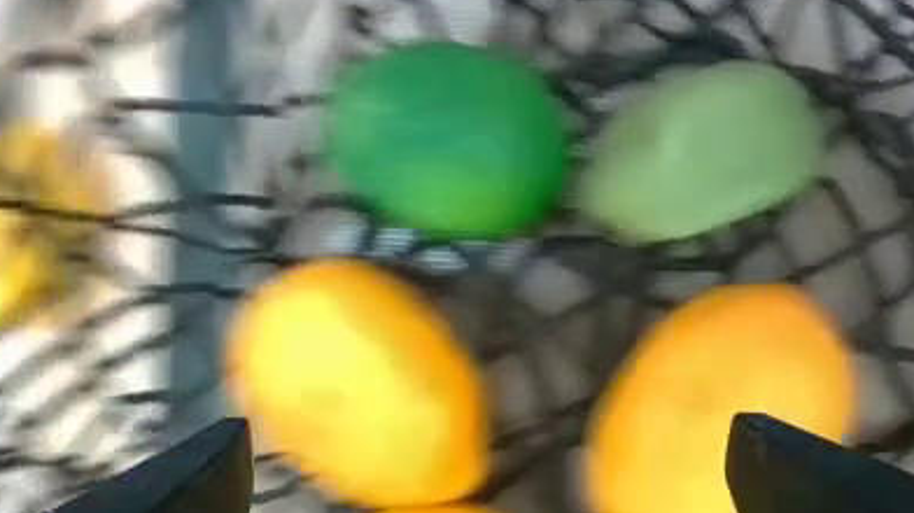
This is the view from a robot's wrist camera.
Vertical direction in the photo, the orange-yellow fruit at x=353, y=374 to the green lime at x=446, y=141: up.
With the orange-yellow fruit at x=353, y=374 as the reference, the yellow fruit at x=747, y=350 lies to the right in the picture.
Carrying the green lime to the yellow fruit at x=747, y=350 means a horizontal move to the right in the frame.
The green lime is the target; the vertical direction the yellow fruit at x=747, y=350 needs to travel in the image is up.
